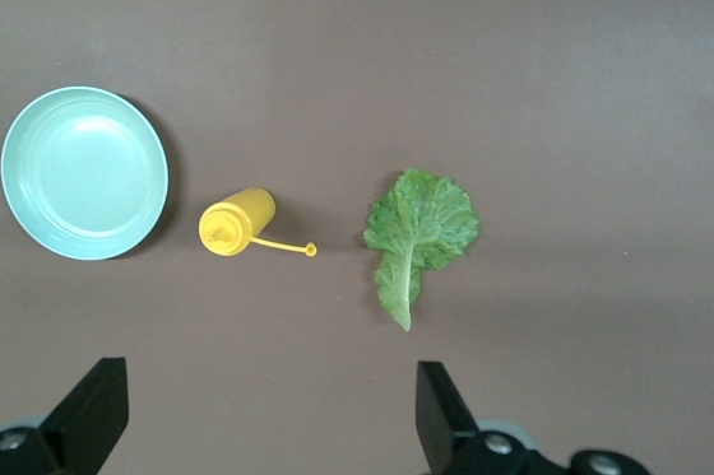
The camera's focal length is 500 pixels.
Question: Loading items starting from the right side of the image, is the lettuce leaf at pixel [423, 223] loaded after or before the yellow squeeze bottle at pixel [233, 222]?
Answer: before

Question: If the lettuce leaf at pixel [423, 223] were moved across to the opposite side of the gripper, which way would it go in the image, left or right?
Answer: left

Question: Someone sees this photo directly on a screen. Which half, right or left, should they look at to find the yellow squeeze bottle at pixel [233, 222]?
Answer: left

